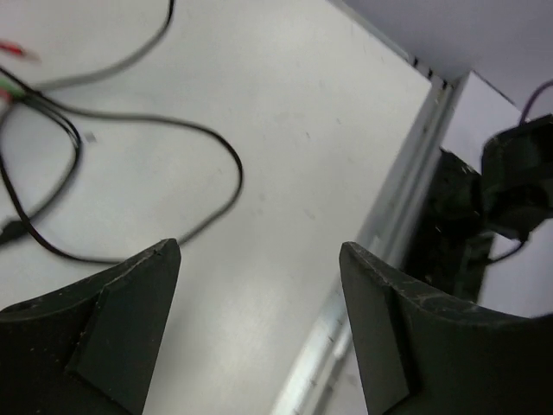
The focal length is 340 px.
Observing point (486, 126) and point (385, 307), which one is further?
point (486, 126)

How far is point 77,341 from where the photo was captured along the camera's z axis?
0.076 meters

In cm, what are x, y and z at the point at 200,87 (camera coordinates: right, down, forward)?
(-7.5, -13.1, 36.1)

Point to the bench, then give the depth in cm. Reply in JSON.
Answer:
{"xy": [302, 105], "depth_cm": 40.1}

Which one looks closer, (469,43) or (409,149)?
(409,149)

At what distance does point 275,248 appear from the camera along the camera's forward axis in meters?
0.322

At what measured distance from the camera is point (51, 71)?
31.2 cm

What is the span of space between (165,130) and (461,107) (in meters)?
0.429

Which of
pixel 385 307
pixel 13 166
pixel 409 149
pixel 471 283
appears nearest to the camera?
pixel 385 307

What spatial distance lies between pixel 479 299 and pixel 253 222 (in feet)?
0.865

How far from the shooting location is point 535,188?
0.898 feet

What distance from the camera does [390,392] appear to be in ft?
0.291

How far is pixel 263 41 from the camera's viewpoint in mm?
420

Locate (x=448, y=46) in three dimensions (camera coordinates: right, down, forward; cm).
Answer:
(27.7, -25.5, 52.1)

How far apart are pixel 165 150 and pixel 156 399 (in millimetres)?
210

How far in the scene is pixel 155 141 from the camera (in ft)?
1.055

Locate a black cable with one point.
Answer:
(239, 178)

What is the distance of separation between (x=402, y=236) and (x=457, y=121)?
0.741ft

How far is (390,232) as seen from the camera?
37.5cm
